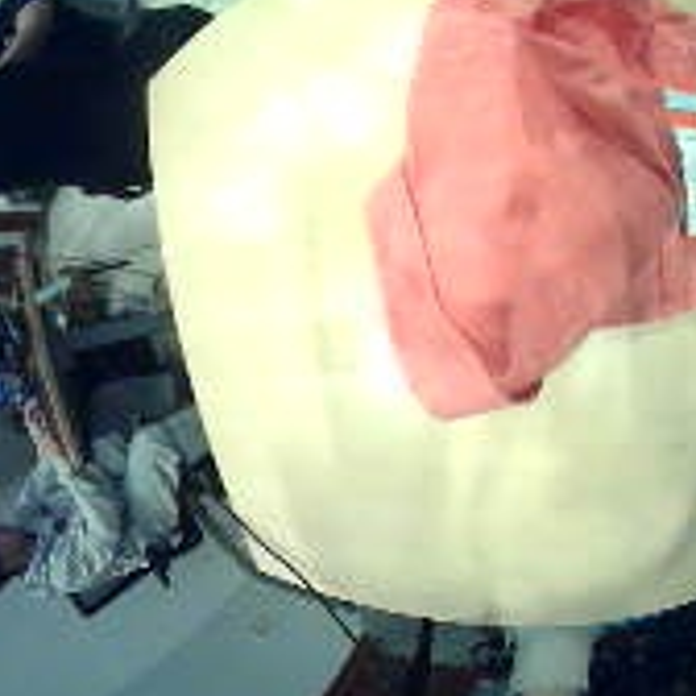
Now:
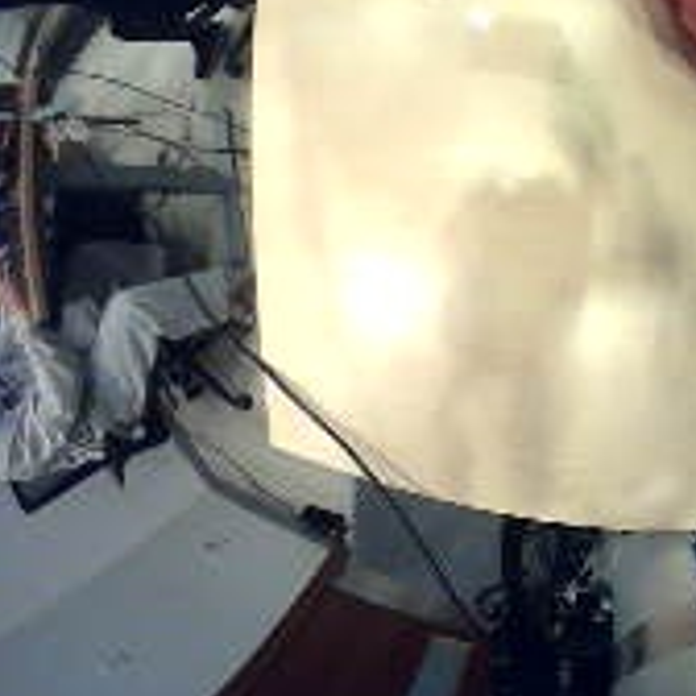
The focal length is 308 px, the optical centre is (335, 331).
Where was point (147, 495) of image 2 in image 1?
[192, 591]
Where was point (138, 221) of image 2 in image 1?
[150, 352]
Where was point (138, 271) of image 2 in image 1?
[155, 402]
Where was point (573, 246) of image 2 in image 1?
[388, 482]
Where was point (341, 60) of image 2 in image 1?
[231, 351]
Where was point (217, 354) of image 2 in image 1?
hidden
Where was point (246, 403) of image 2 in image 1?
hidden
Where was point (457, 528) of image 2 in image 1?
hidden
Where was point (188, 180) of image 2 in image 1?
hidden
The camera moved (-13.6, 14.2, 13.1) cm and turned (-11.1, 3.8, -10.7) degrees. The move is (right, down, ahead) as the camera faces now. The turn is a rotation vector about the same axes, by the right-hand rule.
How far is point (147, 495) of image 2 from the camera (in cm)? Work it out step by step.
Match in image 1: (192, 591)
Lens distortion: too large to triangulate
Depth by eye ≈ 154.5 cm
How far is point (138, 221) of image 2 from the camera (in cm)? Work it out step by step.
Match in image 1: (150, 352)
Lens distortion: too large to triangulate
Depth by eye ≈ 150.0 cm
